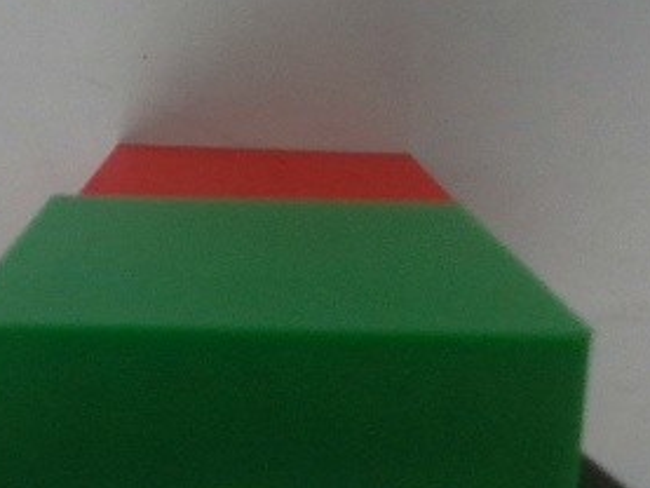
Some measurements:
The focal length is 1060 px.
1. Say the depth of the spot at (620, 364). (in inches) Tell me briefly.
Its depth is about 7.5 inches.
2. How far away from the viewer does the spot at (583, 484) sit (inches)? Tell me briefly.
4.2 inches.
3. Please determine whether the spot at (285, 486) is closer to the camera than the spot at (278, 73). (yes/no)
Yes.
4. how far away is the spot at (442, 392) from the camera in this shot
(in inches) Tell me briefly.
Approximately 3.5 inches.
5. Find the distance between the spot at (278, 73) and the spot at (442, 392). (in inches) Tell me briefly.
Roughly 3.8 inches.
